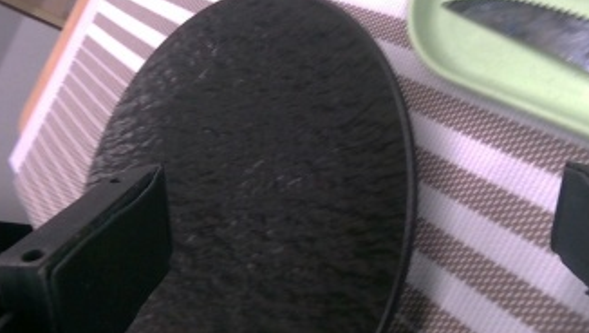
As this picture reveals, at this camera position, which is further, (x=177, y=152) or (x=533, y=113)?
(x=177, y=152)

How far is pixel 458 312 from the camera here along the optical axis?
0.129 meters

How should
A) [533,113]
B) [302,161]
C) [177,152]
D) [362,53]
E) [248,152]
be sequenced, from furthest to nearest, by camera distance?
[177,152] > [248,152] > [302,161] > [362,53] > [533,113]

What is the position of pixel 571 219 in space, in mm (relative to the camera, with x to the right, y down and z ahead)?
(57, 11, 76)

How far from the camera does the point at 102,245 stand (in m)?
0.070

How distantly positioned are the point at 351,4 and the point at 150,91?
12.7 centimetres

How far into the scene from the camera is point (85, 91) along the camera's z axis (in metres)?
0.332

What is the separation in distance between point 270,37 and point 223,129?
0.053 m

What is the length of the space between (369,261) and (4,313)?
0.326 ft

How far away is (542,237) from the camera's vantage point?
11.8 cm

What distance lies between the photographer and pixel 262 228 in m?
0.176

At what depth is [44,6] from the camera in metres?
1.210

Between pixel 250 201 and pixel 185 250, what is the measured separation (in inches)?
1.79

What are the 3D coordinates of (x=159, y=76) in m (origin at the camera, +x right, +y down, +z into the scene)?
(-0.078, -0.052, 0.232)

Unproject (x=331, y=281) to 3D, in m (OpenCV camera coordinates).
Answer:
(0.014, 0.042, 0.144)

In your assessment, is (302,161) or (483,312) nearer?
(483,312)

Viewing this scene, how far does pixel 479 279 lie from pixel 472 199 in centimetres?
2.7

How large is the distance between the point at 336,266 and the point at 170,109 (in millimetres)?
139

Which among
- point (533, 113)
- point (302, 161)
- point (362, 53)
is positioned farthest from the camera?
point (302, 161)

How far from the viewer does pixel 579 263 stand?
0.076 m

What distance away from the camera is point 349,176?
148 millimetres

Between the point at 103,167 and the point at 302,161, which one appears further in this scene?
the point at 103,167

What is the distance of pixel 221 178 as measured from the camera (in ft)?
0.654
